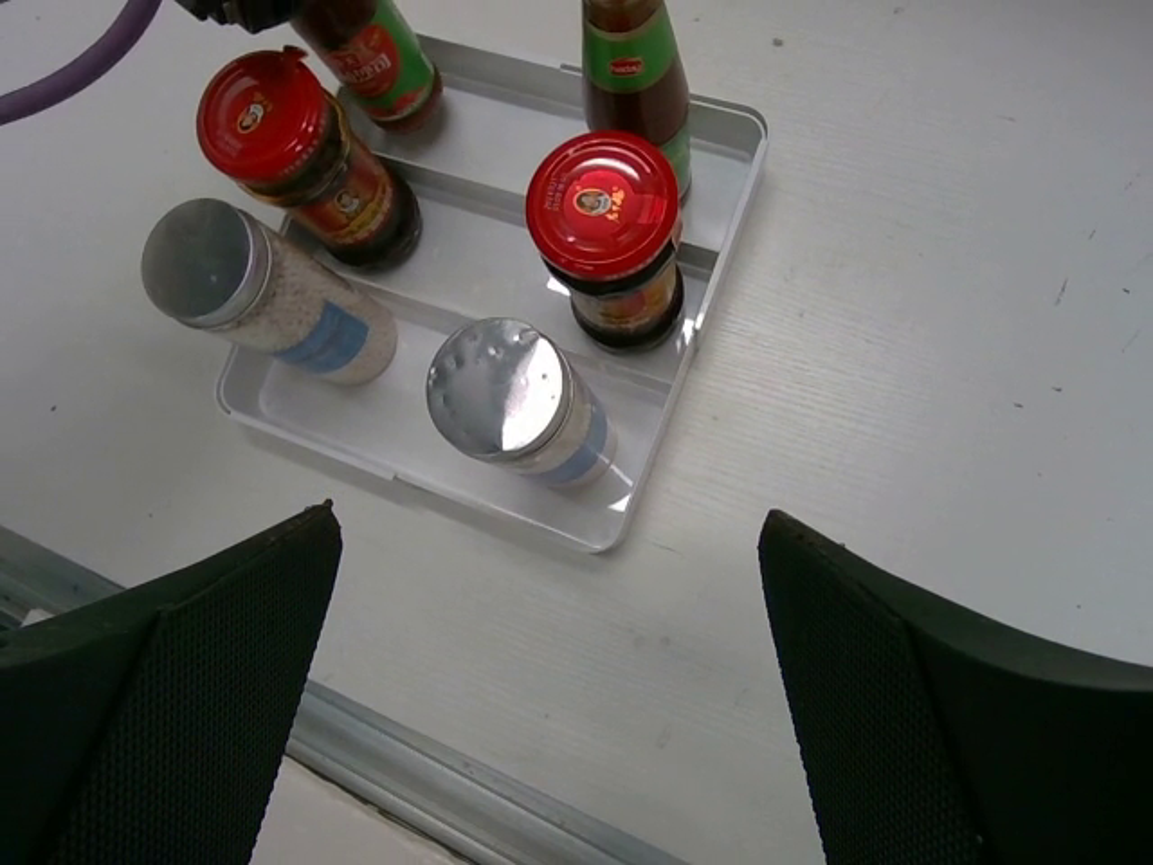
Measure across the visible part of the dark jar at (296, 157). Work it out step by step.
Actual span ≈ 13.3 cm
Edge pixels: (225, 67), (380, 264)
Span in the image = √((380 − 225)² + (264 − 67)²) = 251 px
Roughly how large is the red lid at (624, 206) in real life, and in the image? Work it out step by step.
Actual span ≈ 6.5 cm
Edge pixels: (526, 206), (678, 206)
Span in the image = 678 − 526 = 152 px
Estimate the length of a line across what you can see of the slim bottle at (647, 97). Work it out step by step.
Actual span ≈ 5.1 cm
Edge pixels: (586, 99), (689, 96)
Span in the image = √((689 − 586)² + (99 − 96)²) = 103 px
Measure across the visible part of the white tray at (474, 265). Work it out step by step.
Actual span ≈ 27.1 cm
Edge pixels: (412, 483), (572, 68)
Span in the image = √((572 − 412)² + (483 − 68)²) = 445 px
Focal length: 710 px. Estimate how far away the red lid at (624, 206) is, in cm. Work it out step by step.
Distance from the camera = focal length × actual span ÷ span in the image = 710 × 6.5 ÷ 152 = 30.4 cm
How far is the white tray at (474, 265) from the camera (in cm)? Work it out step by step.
Distance from the camera = focal length × actual span ÷ span in the image = 710 × 27.1 ÷ 445 = 43.2 cm
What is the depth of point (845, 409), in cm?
40.4
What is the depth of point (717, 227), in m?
0.428
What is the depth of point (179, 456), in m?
0.479
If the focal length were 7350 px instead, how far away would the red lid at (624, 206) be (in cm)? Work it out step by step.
Distance from the camera = focal length × actual span ÷ span in the image = 7350 × 6.5 ÷ 152 = 314.3 cm
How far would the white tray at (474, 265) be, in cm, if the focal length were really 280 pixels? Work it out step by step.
Distance from the camera = focal length × actual span ÷ span in the image = 280 × 27.1 ÷ 445 = 17.1 cm
